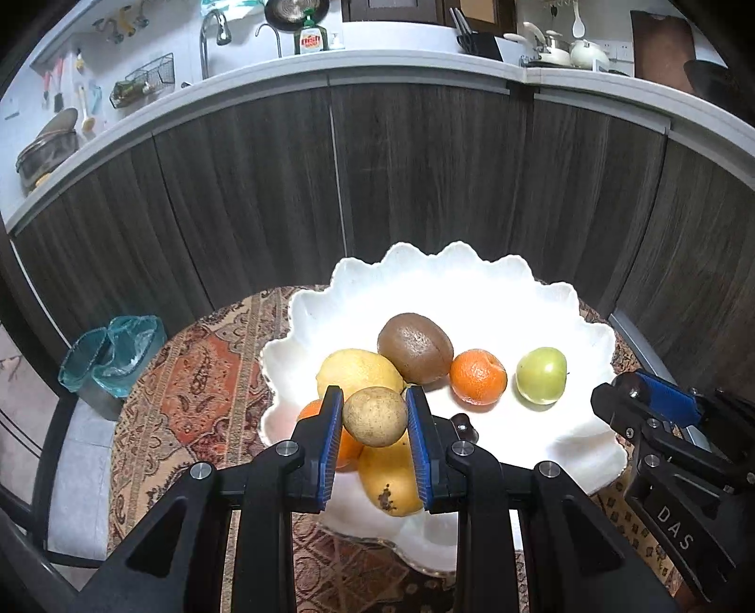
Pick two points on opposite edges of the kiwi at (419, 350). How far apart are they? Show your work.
Actual size ≈ 6.4 cm
Opposite edges: (390, 319), (444, 377)
Size in pixels = √((444 − 390)² + (377 − 319)²) = 79 px
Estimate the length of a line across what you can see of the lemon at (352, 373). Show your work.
Actual size ≈ 5.7 cm
Opposite edges: (316, 380), (394, 366)
Size in pixels = √((394 − 316)² + (380 − 366)²) = 79 px
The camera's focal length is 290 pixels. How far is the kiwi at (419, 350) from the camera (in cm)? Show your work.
Distance = focal length × actual size ÷ size in pixels = 290 × 6.4 ÷ 79 = 23.5 cm
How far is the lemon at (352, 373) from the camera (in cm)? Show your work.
Distance = focal length × actual size ÷ size in pixels = 290 × 5.7 ÷ 79 = 20.9 cm
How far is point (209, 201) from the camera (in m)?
0.55
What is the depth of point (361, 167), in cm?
56.2
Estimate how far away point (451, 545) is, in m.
0.12
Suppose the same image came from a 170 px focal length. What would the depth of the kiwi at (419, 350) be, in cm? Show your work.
Distance = focal length × actual size ÷ size in pixels = 170 × 6.4 ÷ 79 = 13.8 cm
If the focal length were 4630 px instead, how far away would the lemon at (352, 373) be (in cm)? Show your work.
Distance = focal length × actual size ÷ size in pixels = 4630 × 5.7 ÷ 79 = 334.1 cm
